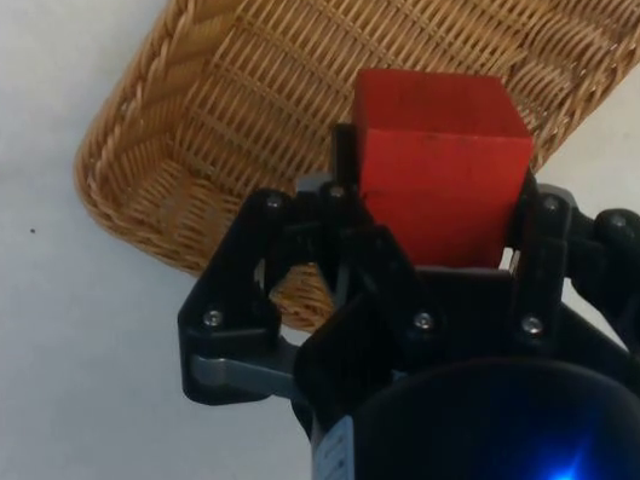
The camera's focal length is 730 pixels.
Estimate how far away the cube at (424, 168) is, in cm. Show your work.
Physical size ≈ 4.4 cm
Opposite edges: (357, 164), (525, 174)
Apparent size = √((525 - 357)² + (174 - 164)²) = 168 px
Distance from the camera = focal length · physical size / apparent size = 730 · 4.4 / 168 = 19.1 cm
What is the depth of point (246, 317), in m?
0.15
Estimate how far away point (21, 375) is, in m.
0.48
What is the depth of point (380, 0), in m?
0.37
